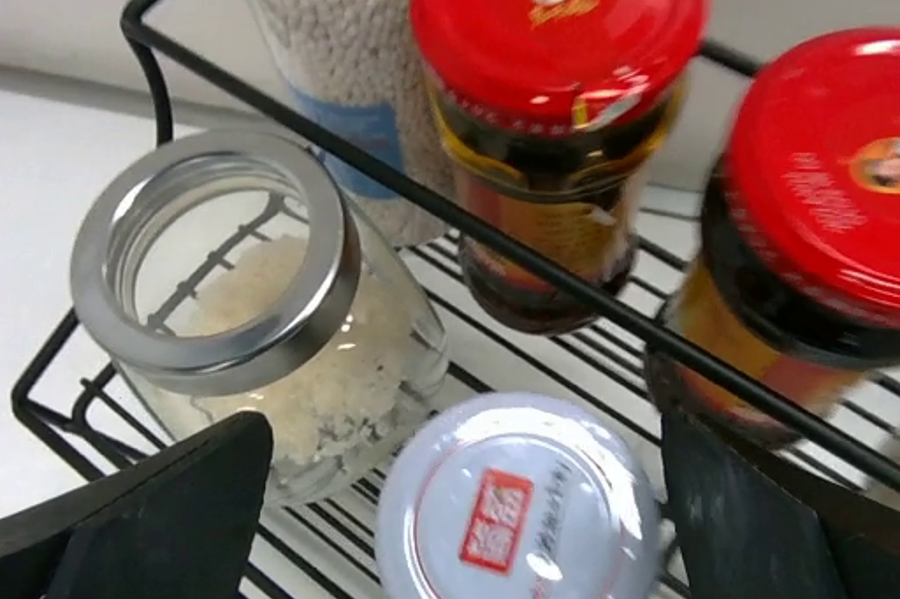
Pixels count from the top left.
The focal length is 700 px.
Where does the white-lidded jar seen at (517, 543) sit, left or right, with respect to the gripper?
(A) left (B) right
(B)
Determine if the silver-rimmed jar seen at (241, 332) is positioned left of the end effector.
(A) Yes (B) No
(A)
How far forward until the jaws are level with the silver-rimmed jar seen at (241, 332)?
(A) 10 mm (B) 21 mm
(B)
